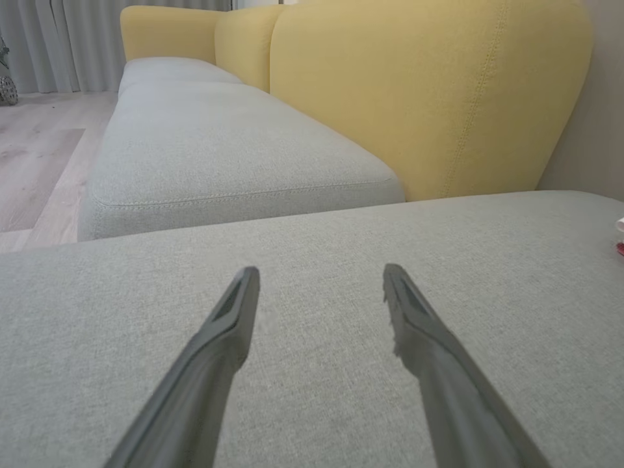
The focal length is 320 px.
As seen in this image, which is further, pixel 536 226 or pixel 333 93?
pixel 333 93

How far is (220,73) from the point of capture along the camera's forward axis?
170.4 centimetres

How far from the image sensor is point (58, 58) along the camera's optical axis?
272.3cm

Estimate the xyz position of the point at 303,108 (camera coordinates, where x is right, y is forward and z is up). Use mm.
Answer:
(-28, 1114, 434)

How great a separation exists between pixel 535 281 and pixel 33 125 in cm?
259.5

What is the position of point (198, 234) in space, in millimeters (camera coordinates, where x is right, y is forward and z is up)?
(-113, 318, 0)

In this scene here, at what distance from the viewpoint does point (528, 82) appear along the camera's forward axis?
529mm

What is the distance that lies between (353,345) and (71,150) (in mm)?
1874

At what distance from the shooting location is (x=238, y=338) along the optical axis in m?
0.081

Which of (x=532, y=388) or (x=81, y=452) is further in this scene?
(x=532, y=388)

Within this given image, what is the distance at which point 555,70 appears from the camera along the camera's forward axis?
21.16 inches

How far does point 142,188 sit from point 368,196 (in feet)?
1.200

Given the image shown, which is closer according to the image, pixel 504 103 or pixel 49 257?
pixel 49 257

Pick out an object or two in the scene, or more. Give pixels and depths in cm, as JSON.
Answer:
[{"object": "yellow backrest", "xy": [422, 98], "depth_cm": 61.3}]

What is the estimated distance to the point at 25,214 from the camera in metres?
1.026

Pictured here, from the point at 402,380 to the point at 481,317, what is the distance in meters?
0.085

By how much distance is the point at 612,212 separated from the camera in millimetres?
441

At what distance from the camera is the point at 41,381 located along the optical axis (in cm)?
16.4
